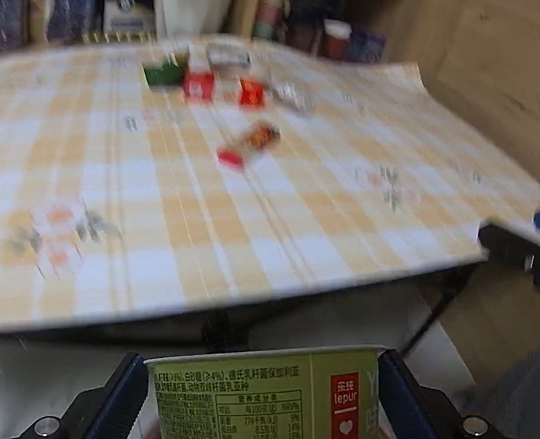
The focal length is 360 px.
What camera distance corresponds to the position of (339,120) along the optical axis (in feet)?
1.437

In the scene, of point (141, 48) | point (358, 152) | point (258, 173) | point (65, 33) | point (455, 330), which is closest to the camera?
point (258, 173)

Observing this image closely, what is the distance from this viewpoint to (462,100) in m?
0.782

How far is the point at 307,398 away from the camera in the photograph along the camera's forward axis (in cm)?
8.0

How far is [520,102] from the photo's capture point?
24.69 inches

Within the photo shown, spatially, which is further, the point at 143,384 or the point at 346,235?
the point at 346,235

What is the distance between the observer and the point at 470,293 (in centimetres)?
79.4

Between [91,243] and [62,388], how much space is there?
0.534 meters

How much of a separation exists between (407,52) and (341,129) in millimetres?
570

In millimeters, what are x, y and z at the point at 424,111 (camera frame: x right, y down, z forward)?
(300, -217, 631)

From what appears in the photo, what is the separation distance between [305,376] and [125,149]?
252 millimetres

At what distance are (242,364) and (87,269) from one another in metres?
0.132

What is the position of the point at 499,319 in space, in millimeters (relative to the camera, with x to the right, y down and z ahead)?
(560, 225, 708)

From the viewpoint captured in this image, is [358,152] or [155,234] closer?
[155,234]

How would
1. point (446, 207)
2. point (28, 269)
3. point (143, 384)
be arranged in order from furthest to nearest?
point (446, 207) > point (28, 269) > point (143, 384)

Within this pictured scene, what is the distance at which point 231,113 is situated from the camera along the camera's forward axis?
37.3cm

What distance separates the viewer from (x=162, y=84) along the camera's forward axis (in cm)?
38.5

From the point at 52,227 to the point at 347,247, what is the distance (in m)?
0.194

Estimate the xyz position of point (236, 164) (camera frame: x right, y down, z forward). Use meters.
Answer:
(-0.027, -0.045, 0.285)

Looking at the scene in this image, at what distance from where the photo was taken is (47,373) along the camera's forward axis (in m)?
0.542

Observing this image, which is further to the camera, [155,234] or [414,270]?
[414,270]

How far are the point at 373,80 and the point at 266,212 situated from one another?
0.607m

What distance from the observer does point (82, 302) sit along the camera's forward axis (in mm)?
158
